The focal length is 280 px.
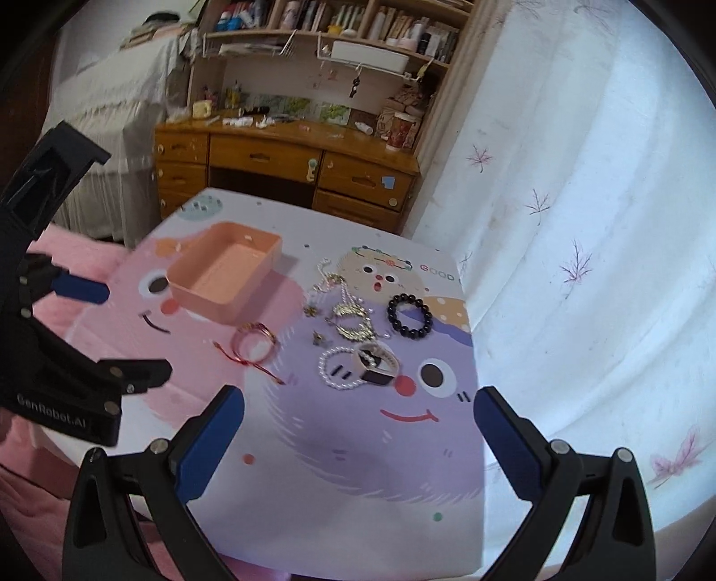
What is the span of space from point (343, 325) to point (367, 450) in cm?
19.0

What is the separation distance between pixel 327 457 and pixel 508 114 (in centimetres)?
70.5

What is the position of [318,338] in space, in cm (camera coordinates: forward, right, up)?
(38.3, -5.7, -4.2)

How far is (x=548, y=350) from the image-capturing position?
0.26 metres

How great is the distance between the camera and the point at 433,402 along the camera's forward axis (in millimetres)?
362

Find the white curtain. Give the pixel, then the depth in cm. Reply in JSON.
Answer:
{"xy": [581, 223], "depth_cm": 23.0}

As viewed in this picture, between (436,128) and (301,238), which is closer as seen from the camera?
(301,238)

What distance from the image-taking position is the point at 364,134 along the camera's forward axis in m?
1.14

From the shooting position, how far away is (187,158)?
88.1 centimetres

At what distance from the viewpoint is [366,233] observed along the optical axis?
609mm

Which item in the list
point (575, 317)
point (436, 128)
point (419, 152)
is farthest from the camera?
point (419, 152)

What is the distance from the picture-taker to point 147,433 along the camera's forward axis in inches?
8.77

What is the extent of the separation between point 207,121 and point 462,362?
4.182 feet

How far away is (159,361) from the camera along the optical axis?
4.88 inches

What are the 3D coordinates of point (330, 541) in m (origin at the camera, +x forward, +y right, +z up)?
(0.209, -0.030, -0.246)

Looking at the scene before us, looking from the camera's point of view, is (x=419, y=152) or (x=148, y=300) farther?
(x=419, y=152)

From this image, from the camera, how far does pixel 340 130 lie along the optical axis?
3.559ft

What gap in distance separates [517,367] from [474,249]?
0.30 meters
